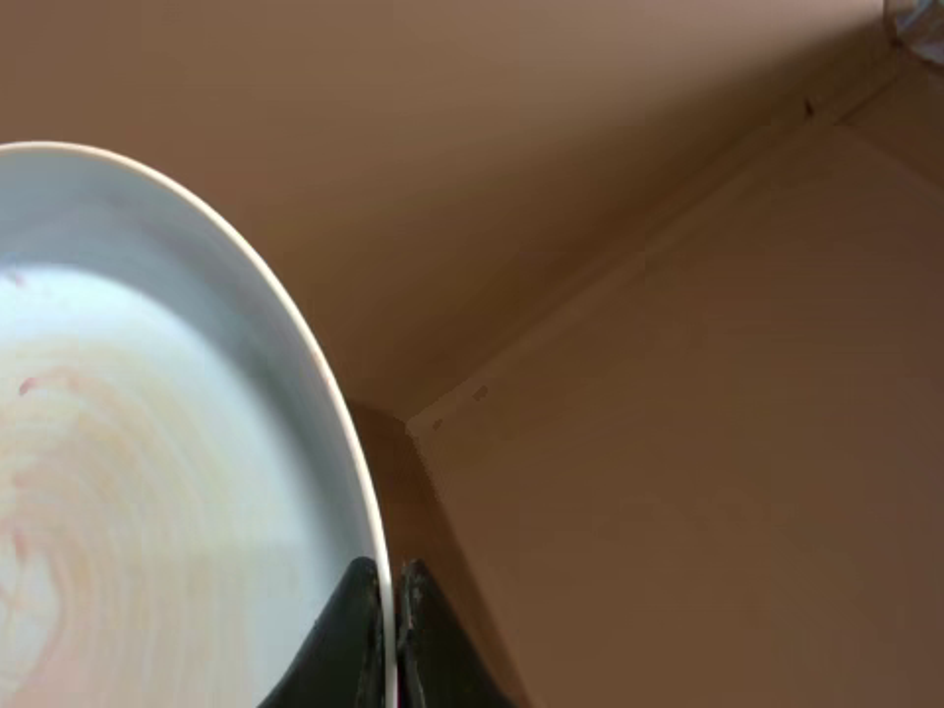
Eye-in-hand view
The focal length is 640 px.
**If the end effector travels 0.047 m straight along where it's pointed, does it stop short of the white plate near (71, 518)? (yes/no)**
no

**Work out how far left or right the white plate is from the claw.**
0.063 m left

